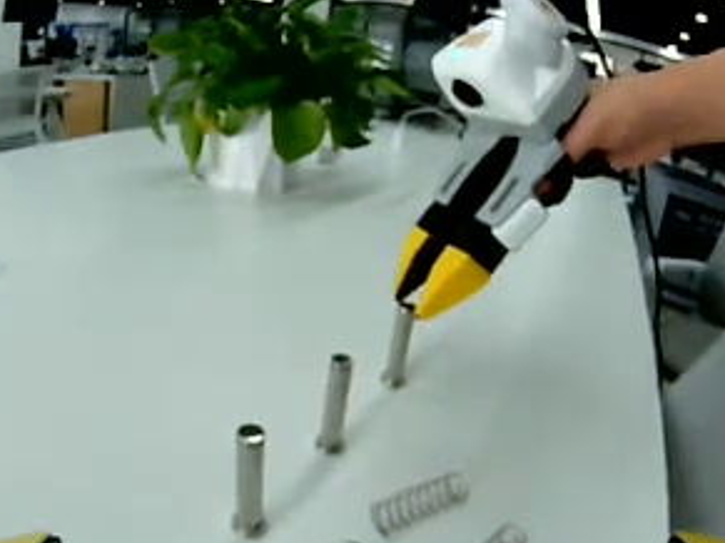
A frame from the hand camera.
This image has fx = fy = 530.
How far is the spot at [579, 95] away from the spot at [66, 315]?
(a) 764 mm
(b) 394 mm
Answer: (b) 394 mm
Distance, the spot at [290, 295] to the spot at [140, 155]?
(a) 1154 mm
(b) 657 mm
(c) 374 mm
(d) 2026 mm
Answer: (b) 657 mm
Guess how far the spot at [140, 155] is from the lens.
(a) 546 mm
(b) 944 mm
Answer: (b) 944 mm
